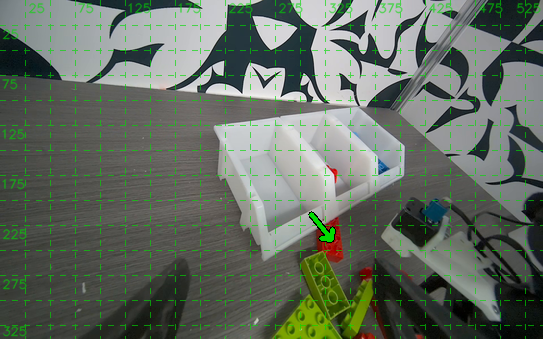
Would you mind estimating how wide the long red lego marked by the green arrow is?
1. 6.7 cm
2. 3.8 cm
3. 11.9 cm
2
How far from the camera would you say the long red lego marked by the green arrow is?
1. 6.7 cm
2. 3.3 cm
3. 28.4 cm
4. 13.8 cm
3
